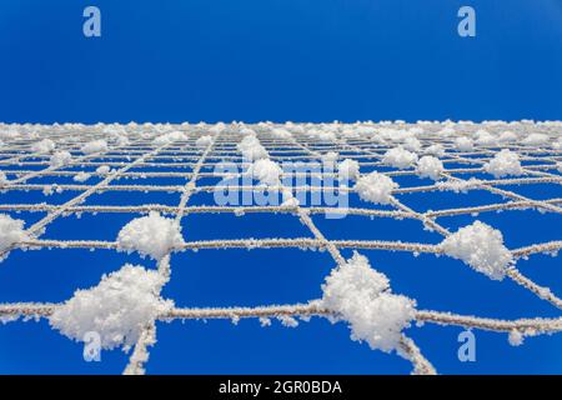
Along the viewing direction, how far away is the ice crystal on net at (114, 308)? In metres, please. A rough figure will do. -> The ice crystal on net at (114, 308) sits about 0.26m away.
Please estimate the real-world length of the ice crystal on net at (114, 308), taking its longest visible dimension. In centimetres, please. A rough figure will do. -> 4cm.
